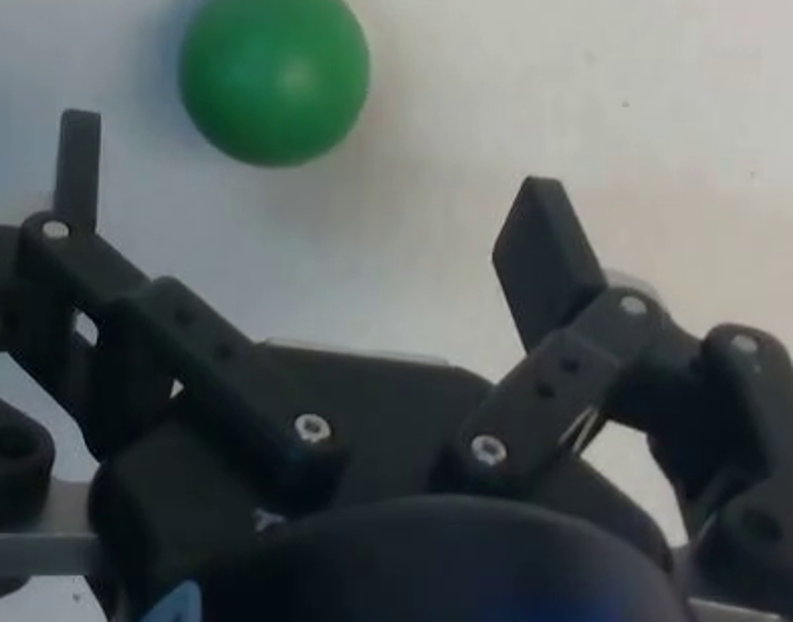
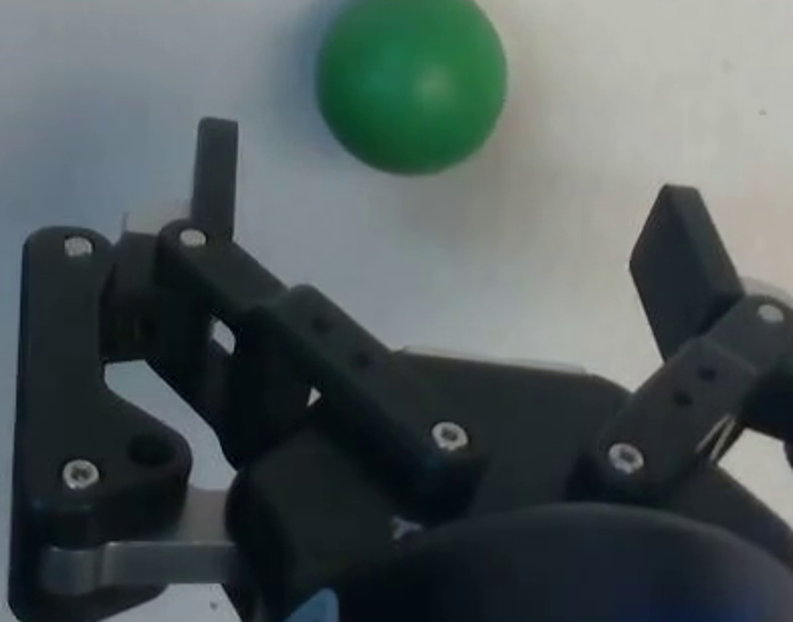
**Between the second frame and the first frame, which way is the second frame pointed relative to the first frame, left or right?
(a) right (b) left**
b

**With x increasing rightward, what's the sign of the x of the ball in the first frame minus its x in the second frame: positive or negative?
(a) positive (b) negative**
b

